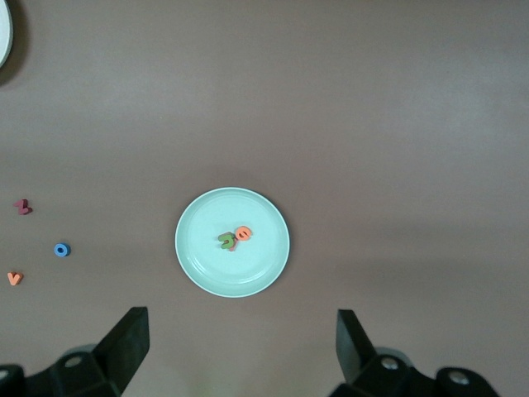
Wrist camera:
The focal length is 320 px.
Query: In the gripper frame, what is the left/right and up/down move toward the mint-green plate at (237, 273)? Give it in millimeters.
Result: 38 mm to the left, 123 mm down
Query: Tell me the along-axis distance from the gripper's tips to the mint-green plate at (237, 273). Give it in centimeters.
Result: 41.2 cm
